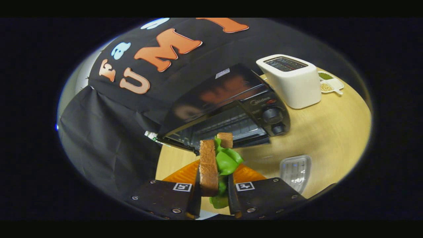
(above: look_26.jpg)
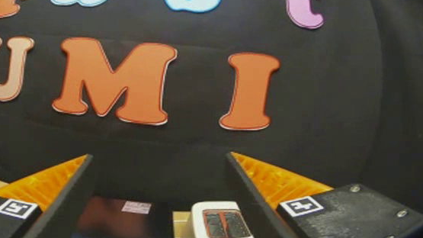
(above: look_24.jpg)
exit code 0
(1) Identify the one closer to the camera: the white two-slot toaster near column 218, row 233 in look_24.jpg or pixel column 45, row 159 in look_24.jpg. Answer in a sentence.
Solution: That's the white two-slot toaster near column 218, row 233 in look_24.jpg.
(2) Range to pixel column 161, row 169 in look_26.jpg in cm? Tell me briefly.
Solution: Approximately 60.1 cm.
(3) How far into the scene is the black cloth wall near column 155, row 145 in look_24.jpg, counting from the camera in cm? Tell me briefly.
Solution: Somewhere near 75.8 cm.
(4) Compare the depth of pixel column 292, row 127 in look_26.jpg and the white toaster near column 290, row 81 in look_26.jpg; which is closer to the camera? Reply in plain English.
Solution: The white toaster near column 290, row 81 in look_26.jpg, I think.
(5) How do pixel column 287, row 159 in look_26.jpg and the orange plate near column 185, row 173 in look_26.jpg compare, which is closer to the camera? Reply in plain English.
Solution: Should be the orange plate near column 185, row 173 in look_26.jpg.
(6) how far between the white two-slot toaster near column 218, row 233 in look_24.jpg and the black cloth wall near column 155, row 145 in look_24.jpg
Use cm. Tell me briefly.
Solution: About 38.5 cm apart.
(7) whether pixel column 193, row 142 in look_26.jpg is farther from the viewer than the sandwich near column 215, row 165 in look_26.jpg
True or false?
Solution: true
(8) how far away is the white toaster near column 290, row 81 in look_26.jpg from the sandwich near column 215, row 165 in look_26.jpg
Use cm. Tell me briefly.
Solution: About 22.7 cm apart.
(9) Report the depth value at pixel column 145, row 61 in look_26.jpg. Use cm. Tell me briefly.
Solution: About 48.8 cm.
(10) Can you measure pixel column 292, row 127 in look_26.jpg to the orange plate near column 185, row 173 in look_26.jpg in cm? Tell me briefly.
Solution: Straight line: 27.0 cm.
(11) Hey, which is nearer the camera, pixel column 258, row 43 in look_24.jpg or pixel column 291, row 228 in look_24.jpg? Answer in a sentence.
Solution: Pixel column 291, row 228 in look_24.jpg sits closer.
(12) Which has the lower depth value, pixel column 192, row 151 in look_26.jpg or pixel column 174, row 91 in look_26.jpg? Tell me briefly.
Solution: pixel column 192, row 151 in look_26.jpg
